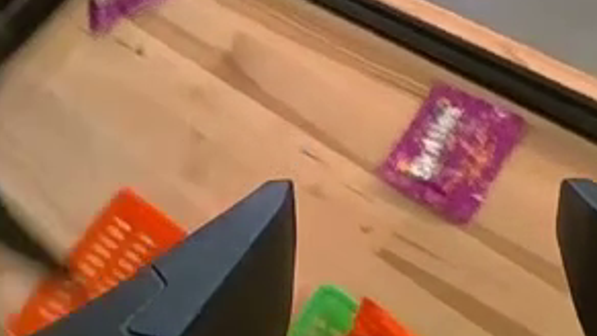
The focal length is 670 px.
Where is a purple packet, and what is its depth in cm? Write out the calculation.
Position in the image: (452, 150)
Edges: (421, 201), (481, 101)
Apparent span = √((481 - 421)² + (201 - 101)²) = 117 px
True span ≈ 8.2 cm
Distance from the camera = focal length × true span / apparent span = 670 × 8.2 / 117 = 47.0 cm
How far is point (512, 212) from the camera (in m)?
0.428
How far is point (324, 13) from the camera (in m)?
0.546
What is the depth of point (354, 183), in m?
0.463
